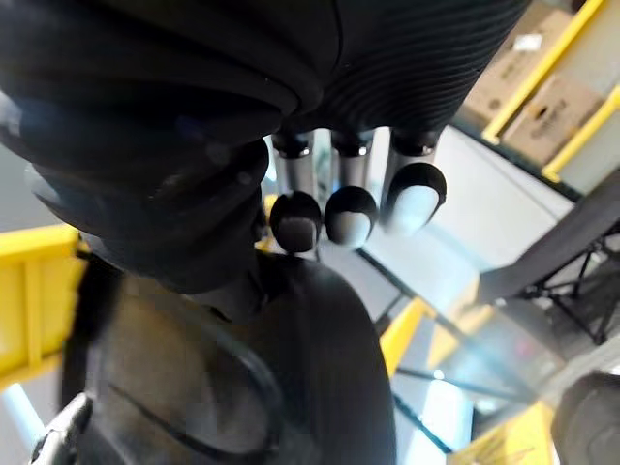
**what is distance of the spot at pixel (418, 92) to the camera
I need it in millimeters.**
80

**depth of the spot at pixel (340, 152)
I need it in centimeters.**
12.2

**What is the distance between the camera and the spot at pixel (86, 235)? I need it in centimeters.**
7.1

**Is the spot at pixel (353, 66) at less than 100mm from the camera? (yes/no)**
yes

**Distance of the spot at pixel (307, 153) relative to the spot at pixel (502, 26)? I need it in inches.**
2.9

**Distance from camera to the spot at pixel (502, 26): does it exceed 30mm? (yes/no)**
yes

